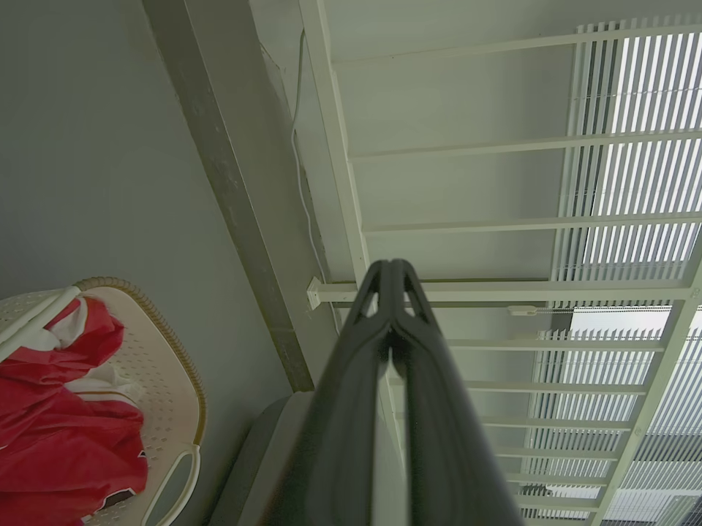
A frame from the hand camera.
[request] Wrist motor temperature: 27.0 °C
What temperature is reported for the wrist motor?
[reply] 27.0 °C
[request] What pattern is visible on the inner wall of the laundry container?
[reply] Rows of small holes
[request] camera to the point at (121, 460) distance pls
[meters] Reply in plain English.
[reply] The point at (121, 460) sits 0.426 m from the camera.
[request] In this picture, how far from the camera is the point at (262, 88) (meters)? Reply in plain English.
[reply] In camera coordinates, the point at (262, 88) has a depth of 0.804 m.
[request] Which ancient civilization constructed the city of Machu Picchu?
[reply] The Inca civilization
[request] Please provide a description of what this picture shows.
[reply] A dark gripper extends into a room containing a perforated basket of red and white fabric, a pale barred framework, and a window with vertical blinds.
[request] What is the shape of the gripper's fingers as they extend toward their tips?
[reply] The fingers taper to a narrow, rounded point.
